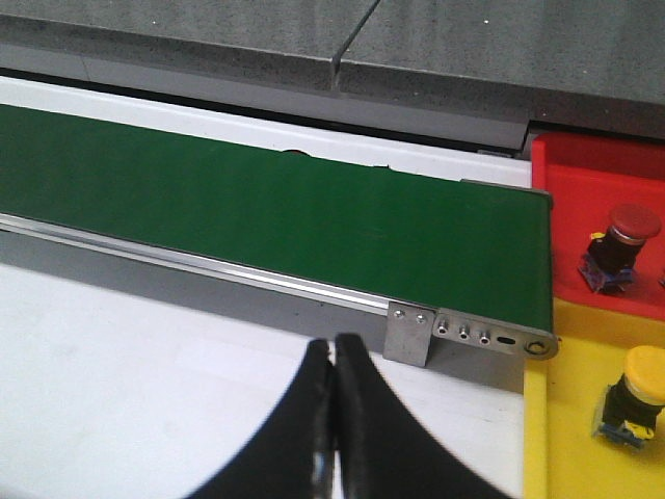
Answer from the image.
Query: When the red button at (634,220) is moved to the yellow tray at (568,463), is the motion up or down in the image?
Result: down
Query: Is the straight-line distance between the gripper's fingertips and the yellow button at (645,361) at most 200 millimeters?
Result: no
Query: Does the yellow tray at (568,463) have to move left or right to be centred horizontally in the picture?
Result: left
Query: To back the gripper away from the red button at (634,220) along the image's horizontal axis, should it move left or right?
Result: left
